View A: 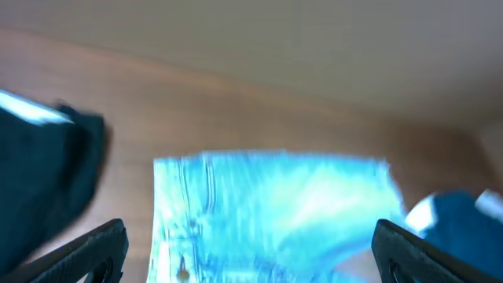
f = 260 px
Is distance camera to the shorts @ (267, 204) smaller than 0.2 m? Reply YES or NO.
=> NO
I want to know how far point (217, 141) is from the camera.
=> About 0.496 m
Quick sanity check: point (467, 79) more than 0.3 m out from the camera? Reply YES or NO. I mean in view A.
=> YES
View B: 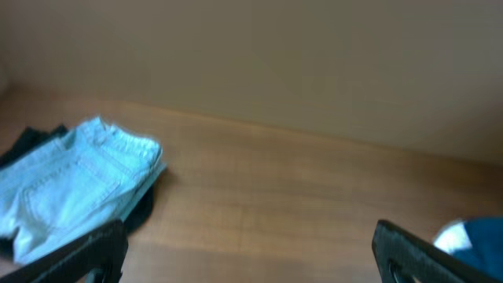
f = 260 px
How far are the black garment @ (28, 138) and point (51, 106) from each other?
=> About 0.126 m
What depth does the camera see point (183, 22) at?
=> About 0.536 m
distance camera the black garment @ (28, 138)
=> About 0.547 m
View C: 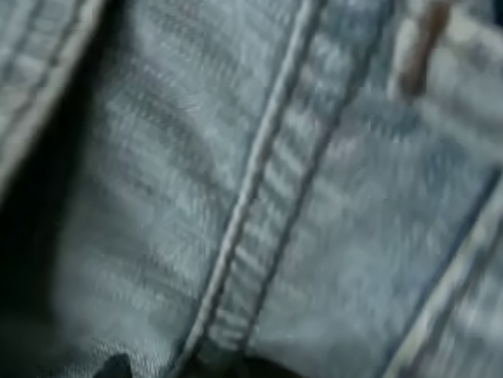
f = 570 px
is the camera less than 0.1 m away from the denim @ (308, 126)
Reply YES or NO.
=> YES
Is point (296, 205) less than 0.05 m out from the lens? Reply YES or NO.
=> NO
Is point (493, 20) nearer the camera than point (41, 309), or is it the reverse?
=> Point (493, 20)
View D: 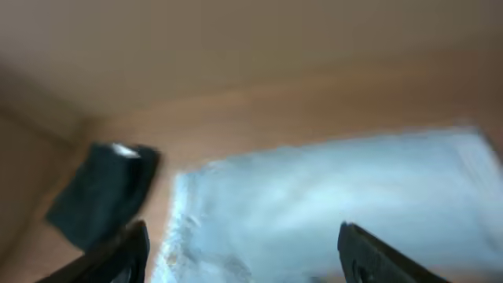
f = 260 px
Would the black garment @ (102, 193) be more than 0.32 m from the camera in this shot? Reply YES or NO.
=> YES
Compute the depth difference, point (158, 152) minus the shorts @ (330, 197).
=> About 0.241 m
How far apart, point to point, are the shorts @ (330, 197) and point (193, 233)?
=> About 0.262 m
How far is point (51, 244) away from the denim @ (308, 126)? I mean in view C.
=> About 0.060 m
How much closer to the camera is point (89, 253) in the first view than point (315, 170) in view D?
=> 0.366 m
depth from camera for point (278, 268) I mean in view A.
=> About 0.415 m
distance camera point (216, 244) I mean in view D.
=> About 0.449 m
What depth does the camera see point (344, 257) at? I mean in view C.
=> About 0.082 m
